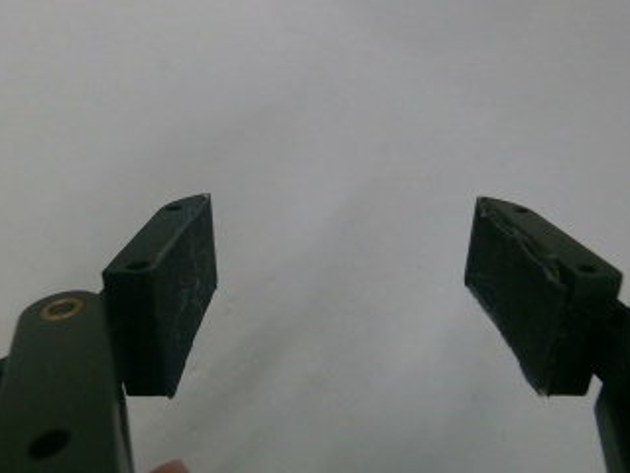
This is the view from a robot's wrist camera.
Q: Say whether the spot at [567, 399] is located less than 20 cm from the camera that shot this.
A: Yep.
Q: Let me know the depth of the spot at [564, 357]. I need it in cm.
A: 7.8
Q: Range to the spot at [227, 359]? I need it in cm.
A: 14.8
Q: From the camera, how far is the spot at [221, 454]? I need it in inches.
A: 5.3
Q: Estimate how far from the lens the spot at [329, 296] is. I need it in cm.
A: 16.0
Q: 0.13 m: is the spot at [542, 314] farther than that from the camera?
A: Nope.
